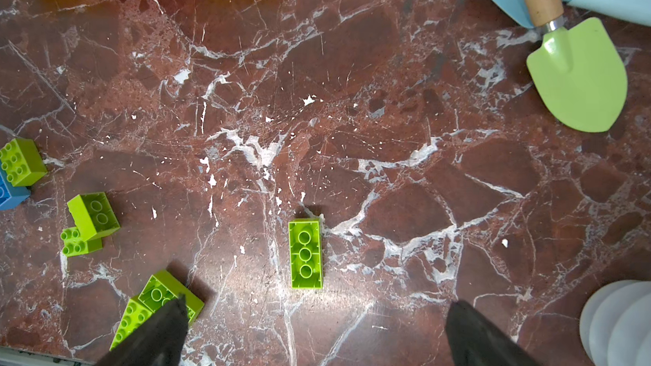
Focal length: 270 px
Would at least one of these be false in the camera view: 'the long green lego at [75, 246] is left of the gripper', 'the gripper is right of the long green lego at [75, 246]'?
No.

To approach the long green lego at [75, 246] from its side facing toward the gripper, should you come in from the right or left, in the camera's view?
Right.

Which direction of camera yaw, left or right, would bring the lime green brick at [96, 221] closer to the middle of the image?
Left.

